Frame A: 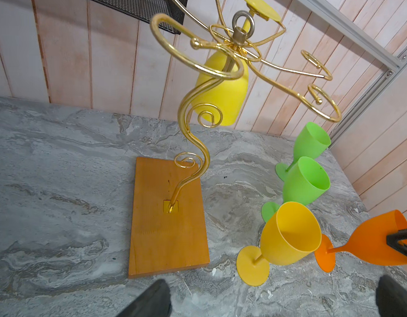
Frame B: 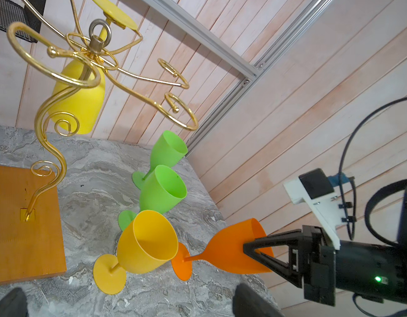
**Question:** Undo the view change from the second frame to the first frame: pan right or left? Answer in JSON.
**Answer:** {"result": "right"}

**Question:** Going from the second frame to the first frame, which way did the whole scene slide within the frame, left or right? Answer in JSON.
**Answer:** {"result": "right"}

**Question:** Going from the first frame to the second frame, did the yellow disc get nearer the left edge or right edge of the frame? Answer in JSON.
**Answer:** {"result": "left edge"}

